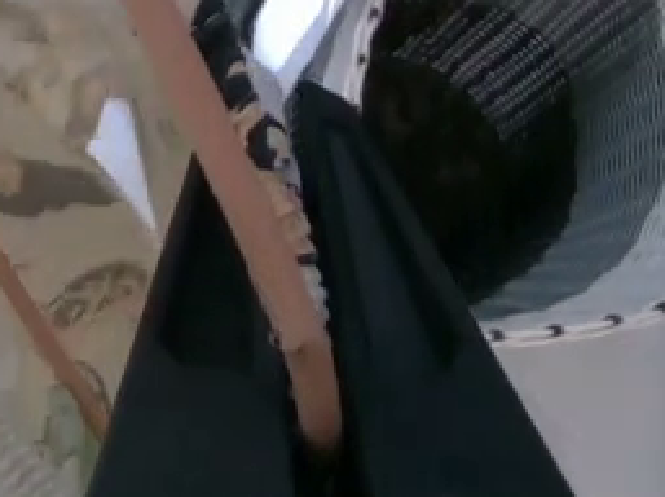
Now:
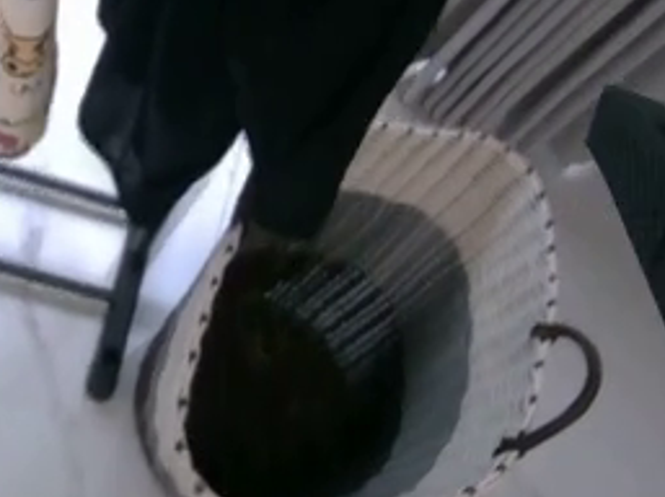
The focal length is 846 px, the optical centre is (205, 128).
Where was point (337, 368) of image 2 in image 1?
[489, 124]
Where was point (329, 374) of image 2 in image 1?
[481, 132]
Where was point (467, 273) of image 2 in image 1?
out of view
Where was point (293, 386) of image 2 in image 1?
[440, 150]
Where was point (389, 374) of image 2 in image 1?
[553, 124]
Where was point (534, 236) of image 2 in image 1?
out of view
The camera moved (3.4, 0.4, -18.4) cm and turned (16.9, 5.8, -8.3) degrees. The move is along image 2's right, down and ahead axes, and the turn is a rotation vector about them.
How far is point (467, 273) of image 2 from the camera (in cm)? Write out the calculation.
In image 1: out of view, so can't triangulate
Estimated depth ≈ 108.9 cm
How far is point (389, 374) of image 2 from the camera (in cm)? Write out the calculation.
In image 1: (553, 124)
Lens distortion: small
With the camera's turn undone = (553, 124) rotated by (-16.9, -5.8, 8.3) degrees = (450, 422)
Parallax in x = 450 - 389 = 61 px
Pixels from centre = 450 - 205 = 245 px
Depth = (focal length × move right - pixels from centre × move ahead) / parallax = (846 × 3.4 - 245 × (-18.4)) / 61 = (2876.4 - (-4508)) / 61 = 7384.4 / 61 = 121.1 cm
